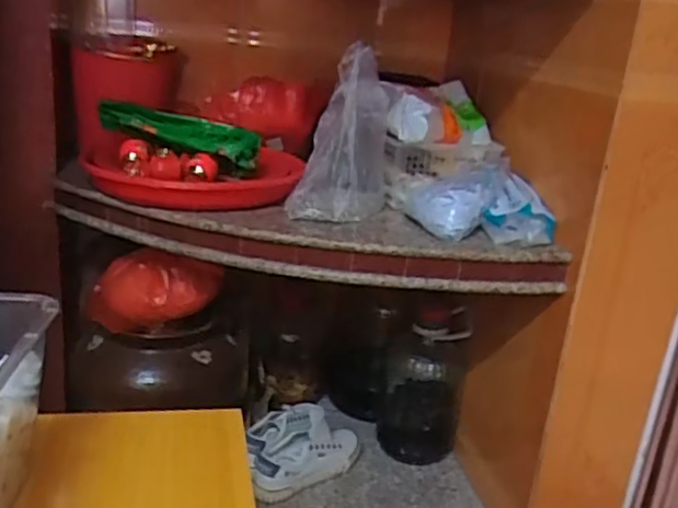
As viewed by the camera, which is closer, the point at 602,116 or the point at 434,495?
the point at 602,116

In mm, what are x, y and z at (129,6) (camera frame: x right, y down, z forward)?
(-404, -479, 1319)

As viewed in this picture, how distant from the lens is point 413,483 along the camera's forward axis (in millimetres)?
1305

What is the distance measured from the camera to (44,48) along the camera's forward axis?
3.530 feet

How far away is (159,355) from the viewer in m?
1.157

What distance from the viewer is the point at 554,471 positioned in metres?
1.083

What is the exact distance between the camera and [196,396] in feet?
3.946

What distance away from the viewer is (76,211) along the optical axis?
1.118m

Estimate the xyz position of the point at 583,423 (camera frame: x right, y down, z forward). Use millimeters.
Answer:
(378, 262, 1056)

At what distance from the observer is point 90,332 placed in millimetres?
1289

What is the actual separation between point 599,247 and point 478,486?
2.065 feet

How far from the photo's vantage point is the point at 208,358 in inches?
47.57

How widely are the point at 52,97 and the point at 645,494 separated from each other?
115.9cm

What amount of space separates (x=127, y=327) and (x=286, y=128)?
470mm

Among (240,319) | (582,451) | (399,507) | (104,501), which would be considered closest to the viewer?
(104,501)

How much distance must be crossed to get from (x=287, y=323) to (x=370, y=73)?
0.594 m

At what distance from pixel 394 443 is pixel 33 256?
771 millimetres

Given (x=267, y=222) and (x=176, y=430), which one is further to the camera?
(x=267, y=222)

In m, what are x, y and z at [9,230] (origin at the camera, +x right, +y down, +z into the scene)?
(-0.566, -0.040, 1.172)

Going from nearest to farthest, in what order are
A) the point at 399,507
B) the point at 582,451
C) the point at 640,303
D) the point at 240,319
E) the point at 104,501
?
the point at 104,501
the point at 640,303
the point at 582,451
the point at 399,507
the point at 240,319

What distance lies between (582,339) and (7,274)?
38.27 inches

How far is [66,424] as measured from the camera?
2.062ft

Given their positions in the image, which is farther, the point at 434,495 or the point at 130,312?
the point at 434,495
